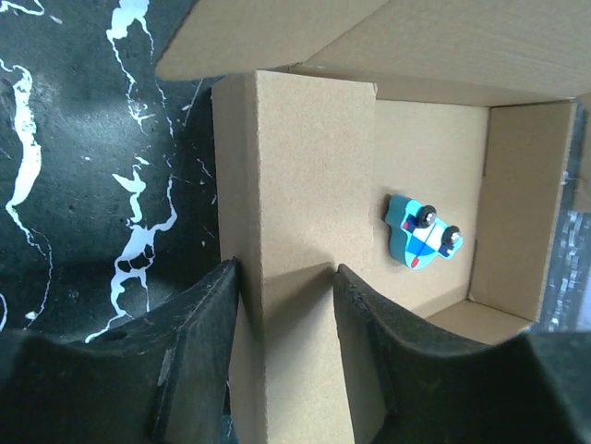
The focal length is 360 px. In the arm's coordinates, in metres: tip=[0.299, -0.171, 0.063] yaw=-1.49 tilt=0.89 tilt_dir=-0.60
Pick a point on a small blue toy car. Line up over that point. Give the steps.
Small blue toy car: pixel (421, 236)
Spot straight below the gripper: (284, 270)
Offset right in the picture ≈ 0.134 m
Offset up in the picture ≈ -0.012 m (measured parallel to the ground, though from here the point appears above the landing spot)
Picture right, in the arm's axes = (cos(yaw), sin(yaw)) = (cos(-1.49), sin(-1.49)) = (0.081, -0.997)
Picture up, in the arm's axes = (-sin(yaw), cos(yaw)) = (0.997, 0.081)
Move = offset right × picture right + offset up × picture up = 0.134 × (0.081, -0.997) + (-0.012) × (0.997, 0.081) = (-0.001, -0.135) m
Target = tip + move = (0.299, -0.171) + (-0.001, -0.135) = (0.298, -0.306) m
Distance to move = √((-0.001)² + (-0.135)²) = 0.135 m
Already lined up (within 0.02 m)? 0.135 ≥ 0.02, so no
